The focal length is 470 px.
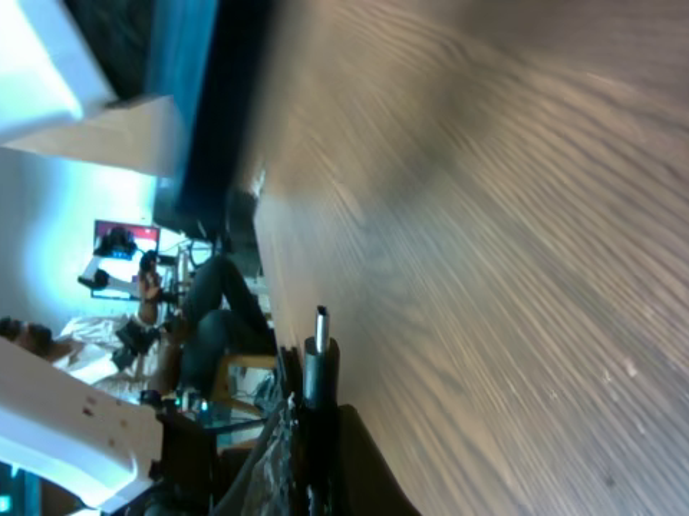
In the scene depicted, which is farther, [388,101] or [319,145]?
[319,145]

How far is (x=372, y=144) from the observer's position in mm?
411

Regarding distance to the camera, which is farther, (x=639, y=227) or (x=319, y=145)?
(x=319, y=145)

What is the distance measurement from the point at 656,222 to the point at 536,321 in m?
0.067

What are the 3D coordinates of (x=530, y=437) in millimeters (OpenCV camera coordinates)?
(83, 81, 210)

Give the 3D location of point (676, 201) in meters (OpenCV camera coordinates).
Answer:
(0.115, -0.020, 0.163)

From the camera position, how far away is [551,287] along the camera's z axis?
0.208 metres

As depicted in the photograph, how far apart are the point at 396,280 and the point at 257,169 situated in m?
0.623

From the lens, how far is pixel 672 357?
15.8 cm

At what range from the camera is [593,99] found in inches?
7.85

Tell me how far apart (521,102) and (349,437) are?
0.218 meters

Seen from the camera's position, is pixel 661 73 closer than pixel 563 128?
Yes

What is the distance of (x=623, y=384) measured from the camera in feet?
0.567

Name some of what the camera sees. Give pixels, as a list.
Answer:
- phone (220, 101)

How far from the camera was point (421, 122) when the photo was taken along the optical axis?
0.333m

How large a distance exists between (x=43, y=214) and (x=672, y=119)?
390.9cm

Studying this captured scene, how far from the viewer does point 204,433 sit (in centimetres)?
38.0

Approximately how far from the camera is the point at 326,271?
0.482 m
